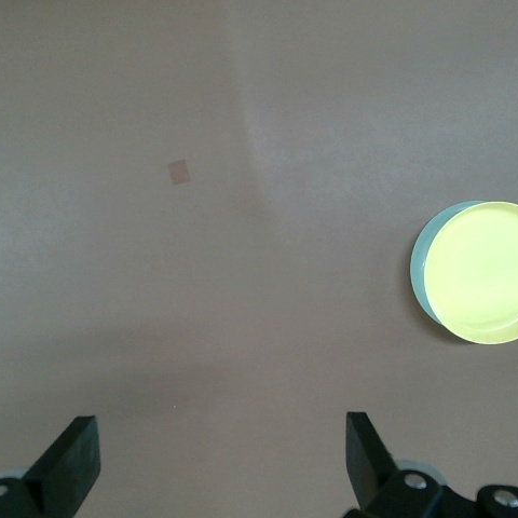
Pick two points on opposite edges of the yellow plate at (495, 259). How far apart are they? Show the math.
Actual size ≈ 18.5 cm
Edge pixels: (494, 202), (494, 342)
Apparent size = 342 - 202 = 140 px
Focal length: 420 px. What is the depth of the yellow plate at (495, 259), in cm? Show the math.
Distance from the camera = focal length * actual size / apparent size = 420 * 18.5 / 140 = 55.5 cm
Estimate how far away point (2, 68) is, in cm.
53.9
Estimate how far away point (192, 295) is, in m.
0.563
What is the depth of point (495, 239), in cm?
55.2
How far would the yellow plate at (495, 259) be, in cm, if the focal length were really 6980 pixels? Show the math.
Distance from the camera = focal length * actual size / apparent size = 6980 * 18.5 / 140 = 922.4 cm
